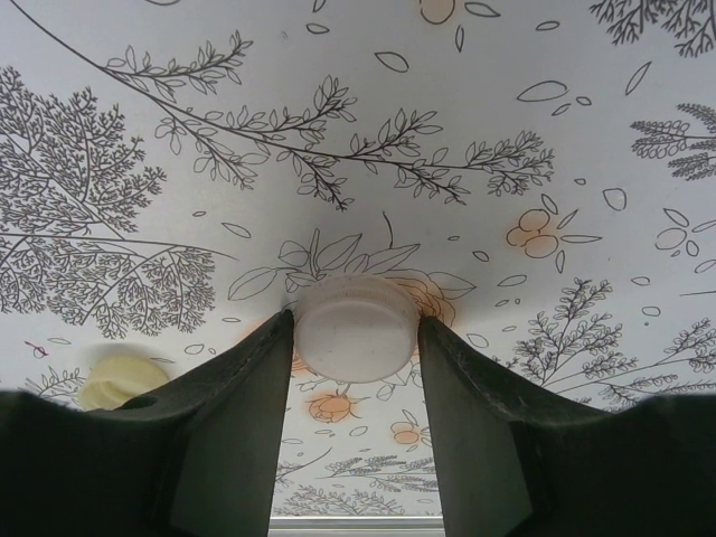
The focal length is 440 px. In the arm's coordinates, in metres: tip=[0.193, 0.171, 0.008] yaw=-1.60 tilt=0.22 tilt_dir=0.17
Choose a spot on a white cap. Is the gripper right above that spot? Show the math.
White cap: at (358, 337)
Where the gripper would land: (355, 323)
Gap right in the picture ≈ 0.002 m
Gap up in the picture ≈ 0.005 m (measured in the arm's xy plane; from this camera angle, the point appears below the landing spot)
Picture right, in the arm's axes = (cos(yaw), sin(yaw)) = (cos(-1.60), sin(-1.60)) = (-0.029, -1.000)
Picture up, in the arm's axes = (-sin(yaw), cos(yaw)) = (1.000, -0.029)
Move = gap right × picture right + gap up × picture up = 0.002 × (-0.029, -1.000) + 0.005 × (1.000, -0.029) = (0.005, -0.002) m
Target = tip + move = (0.193, 0.171) + (0.005, -0.002) = (0.198, 0.169) m
Distance to move = √(0.005² + (-0.002)²) = 0.005 m
Lined up (within 0.02 m)? 0.005 < 0.02, so yes
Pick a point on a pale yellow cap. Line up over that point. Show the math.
Pale yellow cap: at (118, 382)
Where the gripper would land: (355, 323)
Gap right in the picture ≈ -0.091 m
Gap up in the picture ≈ -0.031 m
Picture right, in the arm's axes = (cos(yaw), sin(yaw)) = (cos(-1.60), sin(-1.60)) = (-0.029, -1.000)
Picture up, in the arm's axes = (-sin(yaw), cos(yaw)) = (1.000, -0.029)
Move = gap right × picture right + gap up × picture up = -0.091 × (-0.029, -1.000) + (-0.031) × (1.000, -0.029) = (-0.028, 0.092) m
Target = tip + move = (0.193, 0.171) + (-0.028, 0.092) = (0.165, 0.263) m
Distance to move = √((-0.028)² + 0.092²) = 0.096 m
Lined up to begin with (within 0.02 m)? 0.096 ≥ 0.02, so no
